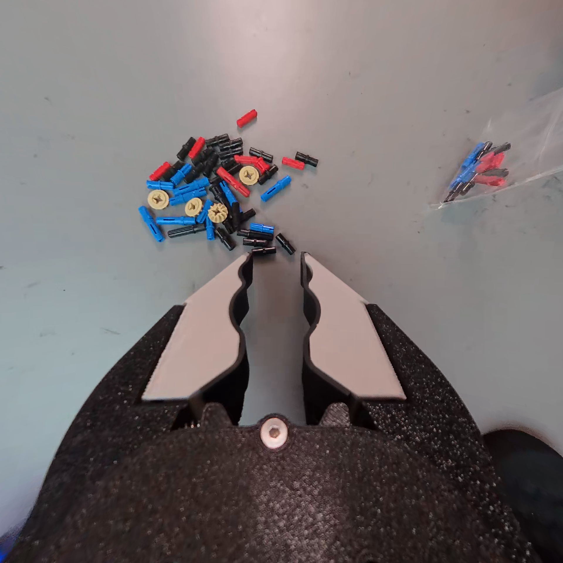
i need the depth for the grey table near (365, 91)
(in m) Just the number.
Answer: 0.174
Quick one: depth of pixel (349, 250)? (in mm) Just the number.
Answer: 167
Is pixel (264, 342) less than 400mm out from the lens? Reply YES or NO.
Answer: YES
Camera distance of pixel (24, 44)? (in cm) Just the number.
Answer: 14.9
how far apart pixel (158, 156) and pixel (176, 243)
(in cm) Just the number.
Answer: 5.9
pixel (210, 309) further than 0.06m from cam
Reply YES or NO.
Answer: YES
